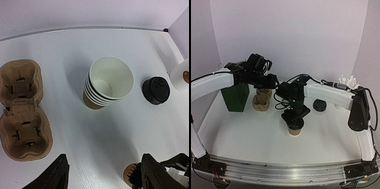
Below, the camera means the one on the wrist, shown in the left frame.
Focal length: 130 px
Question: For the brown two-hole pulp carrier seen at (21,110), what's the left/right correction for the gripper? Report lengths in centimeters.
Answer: About 16.4 centimeters left.

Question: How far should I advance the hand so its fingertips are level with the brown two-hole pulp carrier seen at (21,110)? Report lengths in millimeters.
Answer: Approx. 122 millimeters.

